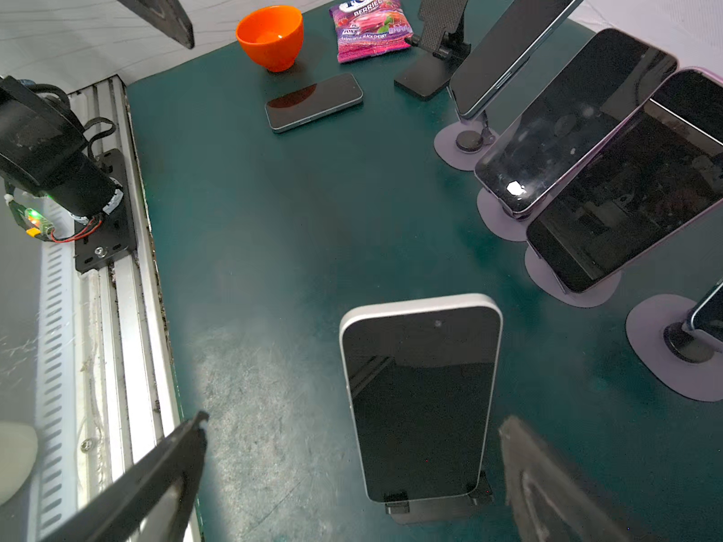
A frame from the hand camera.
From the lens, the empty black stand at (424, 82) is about 45.6 cm away.
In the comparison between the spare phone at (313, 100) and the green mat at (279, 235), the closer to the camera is the green mat.
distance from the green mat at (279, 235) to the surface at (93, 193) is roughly 24.3 cm
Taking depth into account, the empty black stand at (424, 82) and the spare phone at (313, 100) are 17.0 cm apart.
